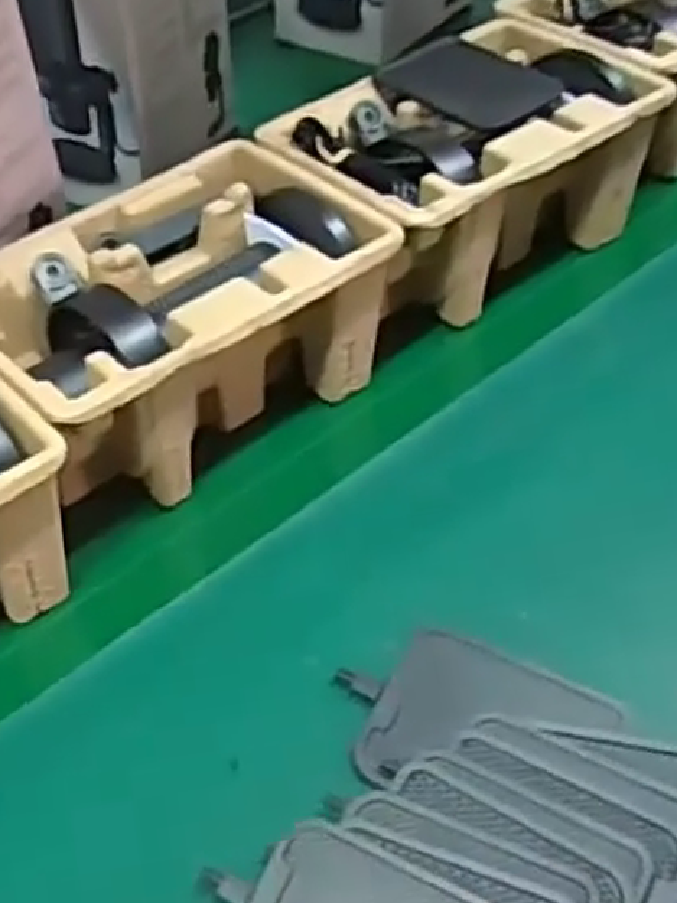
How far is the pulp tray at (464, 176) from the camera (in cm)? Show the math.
Endpoints: (256, 139), (672, 86)
Real span ≈ 26.9 cm
Span in pixels = √((672 - 256)² + (139 - 86)²) = 419 px
Focal length ≈ 1150 px
Depth = focal length · real span / span in pixels = 1150 · 26.9 / 419 = 73.8 cm
